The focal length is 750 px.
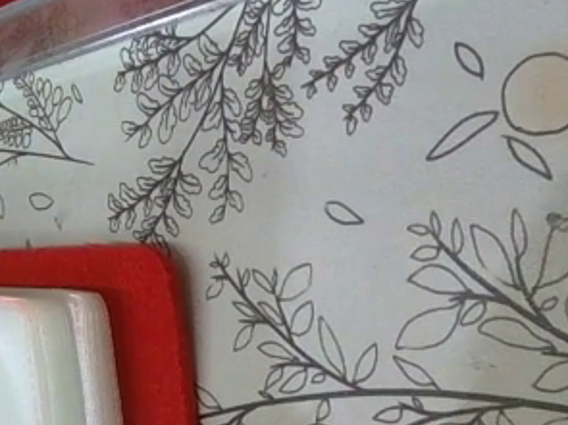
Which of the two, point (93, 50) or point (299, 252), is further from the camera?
point (93, 50)

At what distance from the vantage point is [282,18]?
10.0 cm

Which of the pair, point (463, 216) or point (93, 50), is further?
point (93, 50)

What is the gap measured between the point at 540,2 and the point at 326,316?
0.045 m

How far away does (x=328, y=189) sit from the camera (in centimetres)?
9.6

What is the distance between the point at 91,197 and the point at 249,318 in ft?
0.121

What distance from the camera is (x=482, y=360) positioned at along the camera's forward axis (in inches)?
3.31

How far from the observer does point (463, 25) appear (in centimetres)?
8.6

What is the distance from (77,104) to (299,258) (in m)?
0.050

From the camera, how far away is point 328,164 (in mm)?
96

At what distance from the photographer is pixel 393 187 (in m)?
0.091

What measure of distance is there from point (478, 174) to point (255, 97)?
3.4 centimetres

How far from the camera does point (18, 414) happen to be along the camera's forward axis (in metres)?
0.118

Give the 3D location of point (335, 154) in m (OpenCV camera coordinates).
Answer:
(0.007, -0.007, 0.096)

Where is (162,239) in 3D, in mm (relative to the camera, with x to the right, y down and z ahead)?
(-18, 4, 113)

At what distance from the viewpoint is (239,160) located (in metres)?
0.105

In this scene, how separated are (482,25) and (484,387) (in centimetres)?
4.0

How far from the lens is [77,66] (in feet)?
0.409

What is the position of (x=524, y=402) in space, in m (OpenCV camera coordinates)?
(0.026, 0.021, 0.081)

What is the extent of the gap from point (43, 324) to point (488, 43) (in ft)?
0.247

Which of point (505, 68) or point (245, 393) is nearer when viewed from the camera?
point (505, 68)
